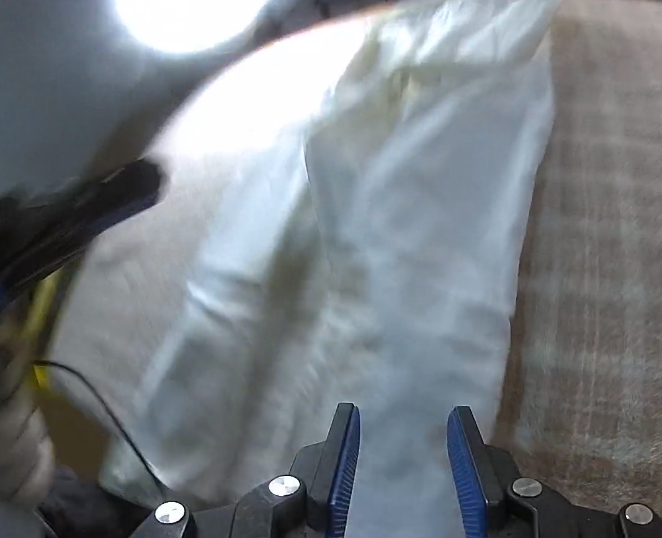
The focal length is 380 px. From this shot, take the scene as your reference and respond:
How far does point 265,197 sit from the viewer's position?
31.5 cm

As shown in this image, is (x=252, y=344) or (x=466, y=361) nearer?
(x=466, y=361)

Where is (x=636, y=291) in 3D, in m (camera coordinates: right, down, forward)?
(0.163, 0.008, 0.156)

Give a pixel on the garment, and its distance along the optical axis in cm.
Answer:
(411,230), 21.4 cm

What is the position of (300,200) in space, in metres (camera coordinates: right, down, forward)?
(-0.024, -0.052, 0.285)

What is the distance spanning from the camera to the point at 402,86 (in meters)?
0.324

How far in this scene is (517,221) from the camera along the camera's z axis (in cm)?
20.6

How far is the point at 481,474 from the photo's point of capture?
0.241 feet

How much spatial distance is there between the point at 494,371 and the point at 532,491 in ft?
0.357

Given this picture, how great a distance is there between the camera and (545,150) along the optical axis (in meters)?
0.240

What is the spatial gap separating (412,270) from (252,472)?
15.6 centimetres

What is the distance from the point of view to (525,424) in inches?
6.45

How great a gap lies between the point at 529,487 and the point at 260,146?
400 mm

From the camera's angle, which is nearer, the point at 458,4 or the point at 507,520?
the point at 507,520

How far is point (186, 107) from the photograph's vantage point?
651 mm

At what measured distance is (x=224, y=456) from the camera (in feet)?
0.712

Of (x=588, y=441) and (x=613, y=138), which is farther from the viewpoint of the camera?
(x=613, y=138)

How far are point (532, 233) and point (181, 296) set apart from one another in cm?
28.8
